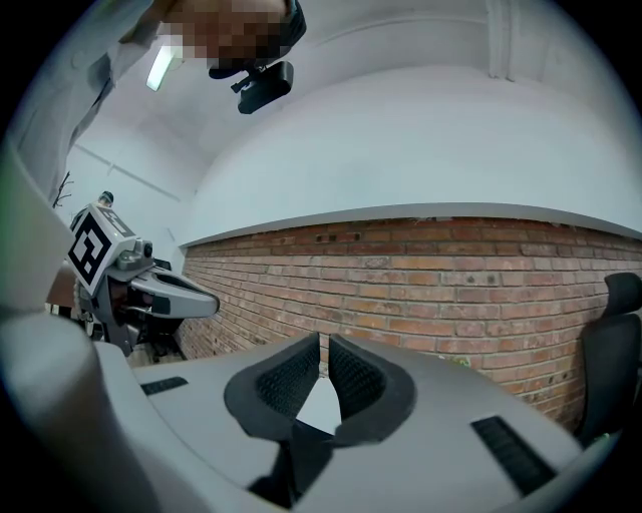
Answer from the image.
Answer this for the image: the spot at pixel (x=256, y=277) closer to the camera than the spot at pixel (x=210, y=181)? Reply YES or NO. YES
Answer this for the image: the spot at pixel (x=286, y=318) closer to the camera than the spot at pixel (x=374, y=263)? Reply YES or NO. NO
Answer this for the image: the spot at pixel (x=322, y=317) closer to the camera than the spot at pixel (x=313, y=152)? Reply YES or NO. YES
